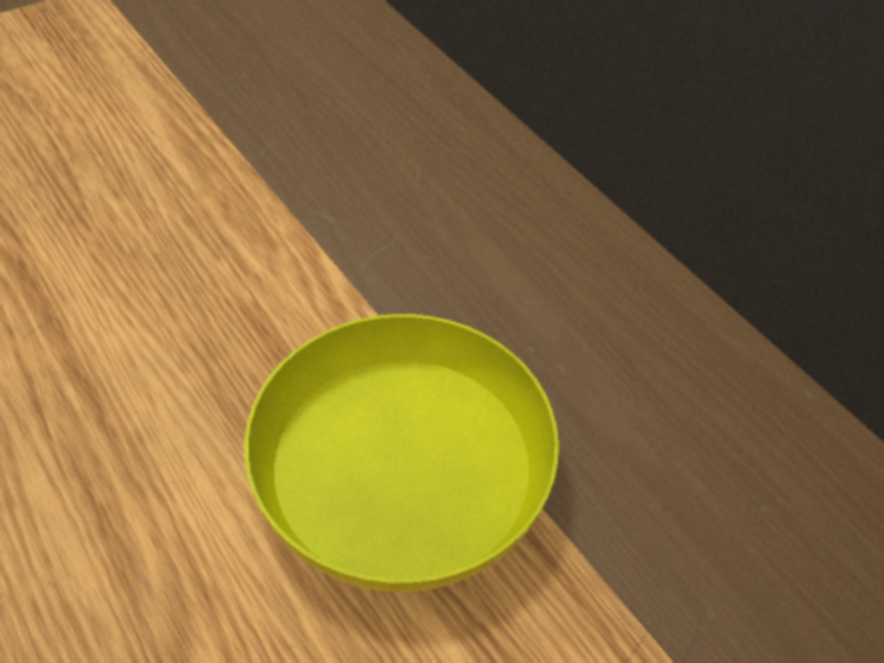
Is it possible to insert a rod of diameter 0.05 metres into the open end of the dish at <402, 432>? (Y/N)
Y
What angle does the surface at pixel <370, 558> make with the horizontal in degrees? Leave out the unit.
0
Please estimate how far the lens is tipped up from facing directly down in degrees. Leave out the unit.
39
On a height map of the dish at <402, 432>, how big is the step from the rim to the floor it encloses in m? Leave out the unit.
0.02
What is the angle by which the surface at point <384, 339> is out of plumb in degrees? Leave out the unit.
19
